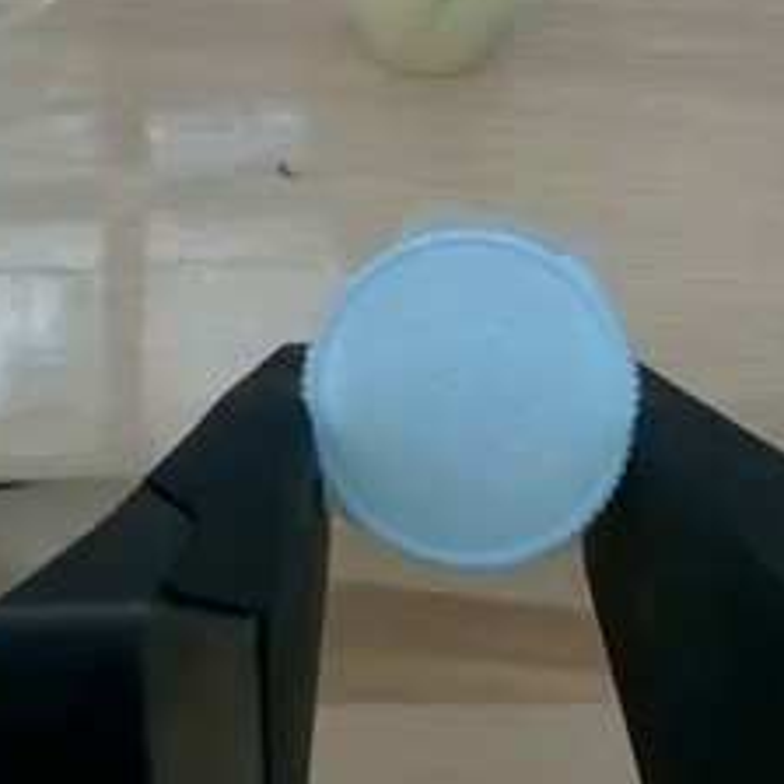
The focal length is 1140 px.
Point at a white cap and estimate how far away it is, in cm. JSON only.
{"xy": [474, 376], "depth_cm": 8.9}
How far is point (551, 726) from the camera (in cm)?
18.7
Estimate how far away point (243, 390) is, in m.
0.098
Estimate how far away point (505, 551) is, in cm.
8.7
